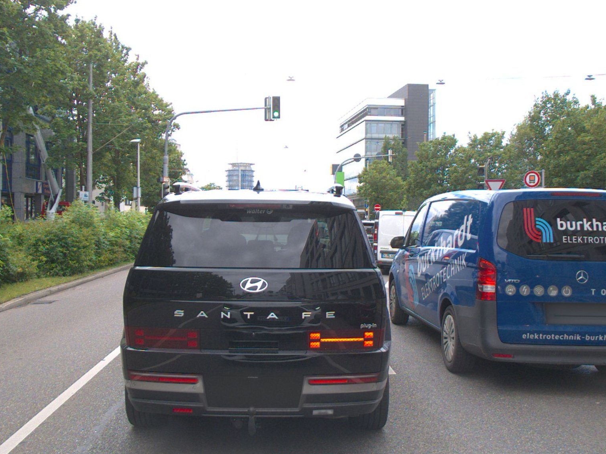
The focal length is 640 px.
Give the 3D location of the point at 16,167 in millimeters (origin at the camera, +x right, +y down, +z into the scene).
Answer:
(-18236, -3598, 40394)

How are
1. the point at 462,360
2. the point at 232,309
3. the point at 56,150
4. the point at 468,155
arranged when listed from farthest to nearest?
the point at 468,155, the point at 56,150, the point at 462,360, the point at 232,309

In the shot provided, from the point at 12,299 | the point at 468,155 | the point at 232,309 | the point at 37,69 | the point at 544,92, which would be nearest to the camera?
the point at 232,309

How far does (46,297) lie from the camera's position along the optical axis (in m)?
13.6

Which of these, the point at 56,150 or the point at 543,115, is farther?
the point at 543,115

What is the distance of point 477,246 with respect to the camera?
6.47 meters

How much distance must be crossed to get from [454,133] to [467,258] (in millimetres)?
60212

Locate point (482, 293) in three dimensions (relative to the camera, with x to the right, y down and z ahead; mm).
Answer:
(1685, 593, 6122)

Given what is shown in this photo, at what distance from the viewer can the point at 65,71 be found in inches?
1074

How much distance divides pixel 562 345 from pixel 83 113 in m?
37.2

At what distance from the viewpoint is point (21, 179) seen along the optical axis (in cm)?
4049

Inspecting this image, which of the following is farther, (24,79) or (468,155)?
(468,155)

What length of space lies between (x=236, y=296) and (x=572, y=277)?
133 inches

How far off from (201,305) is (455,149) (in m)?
64.0

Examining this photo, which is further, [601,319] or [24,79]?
[24,79]

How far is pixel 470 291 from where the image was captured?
634 centimetres

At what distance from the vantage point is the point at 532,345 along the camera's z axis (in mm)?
5777

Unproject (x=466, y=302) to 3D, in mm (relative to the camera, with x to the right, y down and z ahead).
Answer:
(1592, 704, 6322)

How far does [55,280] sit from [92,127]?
26037 millimetres

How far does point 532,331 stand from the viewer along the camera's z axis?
576 centimetres

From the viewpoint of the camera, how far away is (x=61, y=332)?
29.6ft

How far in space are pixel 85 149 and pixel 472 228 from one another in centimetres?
4071

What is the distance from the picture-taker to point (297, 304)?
12.4 ft
